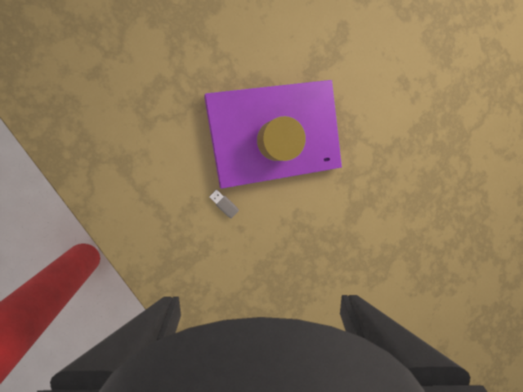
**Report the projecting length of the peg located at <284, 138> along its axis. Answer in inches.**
approx. 1.2 inches

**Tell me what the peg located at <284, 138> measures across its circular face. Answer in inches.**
approx. 1.9 inches

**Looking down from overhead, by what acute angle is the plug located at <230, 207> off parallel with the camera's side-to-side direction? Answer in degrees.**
approx. 45°

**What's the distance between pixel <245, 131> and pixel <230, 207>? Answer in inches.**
approx. 3.6 inches

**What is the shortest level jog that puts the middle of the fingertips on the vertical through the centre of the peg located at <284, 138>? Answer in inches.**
approx. 4.4 inches

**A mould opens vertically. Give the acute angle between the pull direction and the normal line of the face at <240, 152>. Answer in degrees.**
approx. 0°

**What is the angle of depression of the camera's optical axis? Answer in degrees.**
approx. 75°

